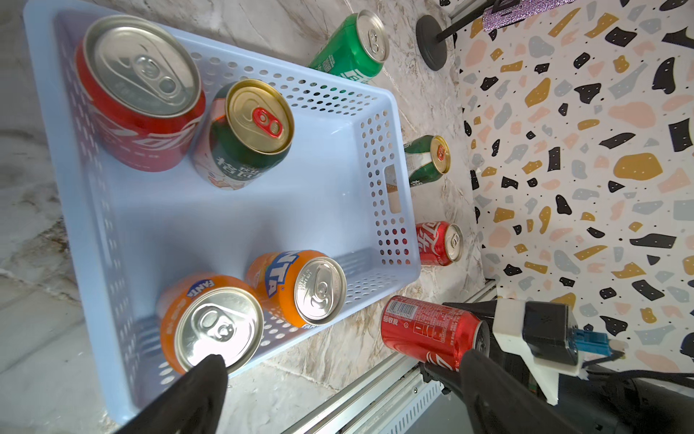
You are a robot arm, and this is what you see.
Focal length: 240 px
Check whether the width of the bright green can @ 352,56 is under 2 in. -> no
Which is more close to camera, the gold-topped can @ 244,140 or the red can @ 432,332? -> the gold-topped can
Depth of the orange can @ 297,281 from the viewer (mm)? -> 197 mm
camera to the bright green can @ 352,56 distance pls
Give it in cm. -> 27.5 cm
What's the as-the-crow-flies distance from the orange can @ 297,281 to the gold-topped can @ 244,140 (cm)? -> 10.8 cm
